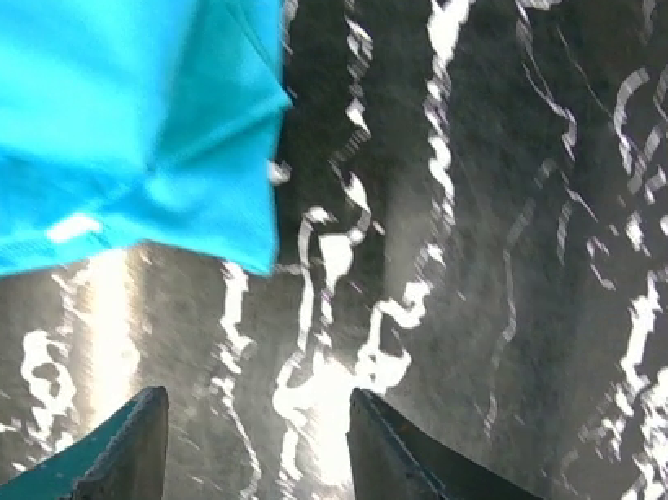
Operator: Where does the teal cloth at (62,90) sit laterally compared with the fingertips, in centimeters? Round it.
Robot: left by 7 cm
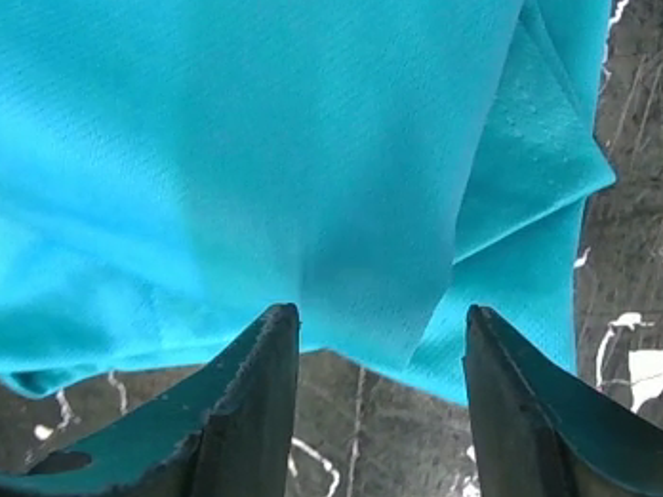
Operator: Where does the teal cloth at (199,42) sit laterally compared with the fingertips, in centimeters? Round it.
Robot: left by 3 cm
